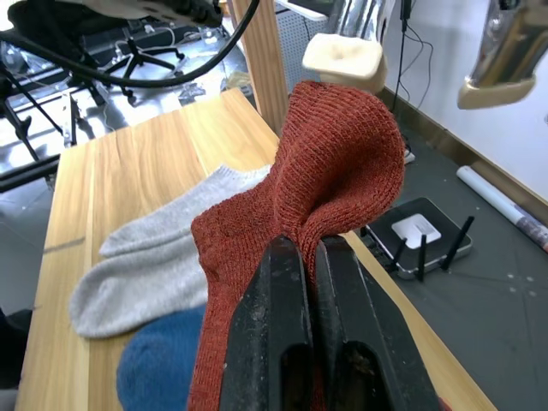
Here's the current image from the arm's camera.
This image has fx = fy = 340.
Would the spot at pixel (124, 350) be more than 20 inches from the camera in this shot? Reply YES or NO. NO
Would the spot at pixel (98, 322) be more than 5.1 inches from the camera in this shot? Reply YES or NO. YES
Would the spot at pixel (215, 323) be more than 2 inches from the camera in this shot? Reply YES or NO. YES
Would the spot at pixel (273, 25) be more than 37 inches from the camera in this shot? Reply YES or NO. NO
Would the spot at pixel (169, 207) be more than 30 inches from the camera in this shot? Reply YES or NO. NO
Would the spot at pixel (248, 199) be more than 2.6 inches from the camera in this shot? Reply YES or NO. YES
